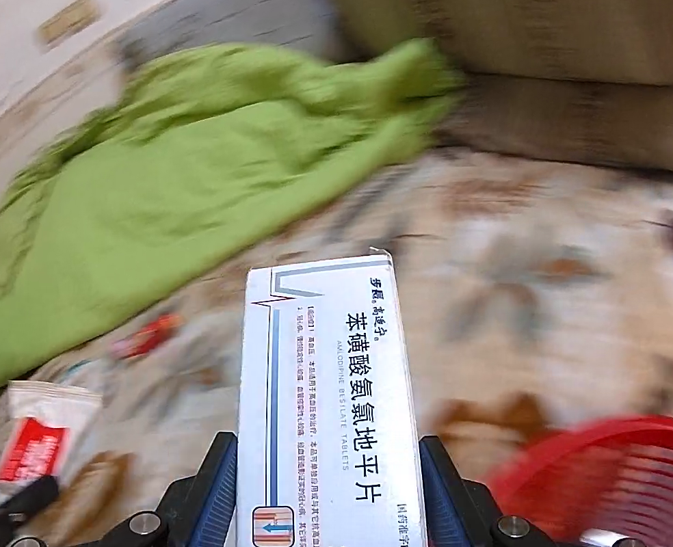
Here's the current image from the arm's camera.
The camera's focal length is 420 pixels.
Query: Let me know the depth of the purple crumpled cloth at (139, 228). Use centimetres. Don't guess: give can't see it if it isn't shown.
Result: can't see it
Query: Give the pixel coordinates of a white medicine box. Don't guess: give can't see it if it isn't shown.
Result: (330, 444)
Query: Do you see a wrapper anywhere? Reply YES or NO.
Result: YES
